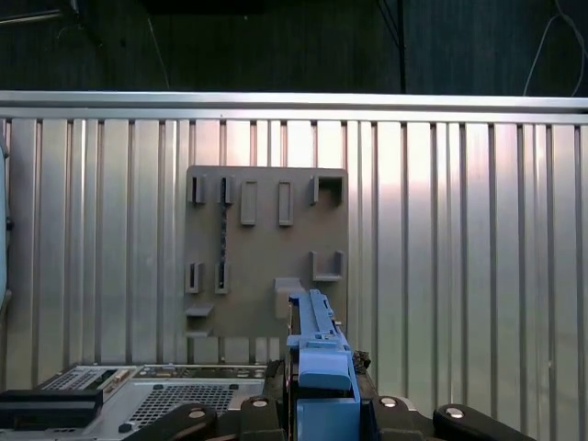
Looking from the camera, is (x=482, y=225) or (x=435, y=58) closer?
(x=482, y=225)

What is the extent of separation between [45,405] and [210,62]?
122.6 cm

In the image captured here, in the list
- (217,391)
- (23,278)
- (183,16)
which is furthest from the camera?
(183,16)

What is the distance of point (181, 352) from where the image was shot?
0.463m

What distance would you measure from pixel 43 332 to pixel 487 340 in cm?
57.6

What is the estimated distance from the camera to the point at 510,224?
0.481 metres

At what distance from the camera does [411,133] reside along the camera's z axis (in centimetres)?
48.0

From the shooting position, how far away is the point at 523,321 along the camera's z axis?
1.572ft

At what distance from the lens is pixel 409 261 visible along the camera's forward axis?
476 mm

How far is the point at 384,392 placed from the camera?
0.472 meters

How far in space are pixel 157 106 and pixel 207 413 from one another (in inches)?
17.81

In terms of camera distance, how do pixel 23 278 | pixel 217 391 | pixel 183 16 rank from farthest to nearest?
1. pixel 183 16
2. pixel 23 278
3. pixel 217 391

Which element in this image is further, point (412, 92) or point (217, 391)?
point (412, 92)

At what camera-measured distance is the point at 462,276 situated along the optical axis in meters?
0.477

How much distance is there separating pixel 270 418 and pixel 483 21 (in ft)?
5.358

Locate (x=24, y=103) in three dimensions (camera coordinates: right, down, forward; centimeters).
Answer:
(-34.9, -15.7, 46.5)

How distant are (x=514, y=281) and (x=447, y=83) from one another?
1058 mm

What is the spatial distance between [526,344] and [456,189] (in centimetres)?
22.7

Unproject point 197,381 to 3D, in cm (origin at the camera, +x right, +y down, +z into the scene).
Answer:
(-10.8, 17.5, 40.4)

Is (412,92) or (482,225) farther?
(412,92)

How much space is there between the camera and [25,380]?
45.6 cm

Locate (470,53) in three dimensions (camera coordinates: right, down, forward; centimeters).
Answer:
(64.9, -62.9, 132.3)

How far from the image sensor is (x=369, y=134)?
47.8 cm
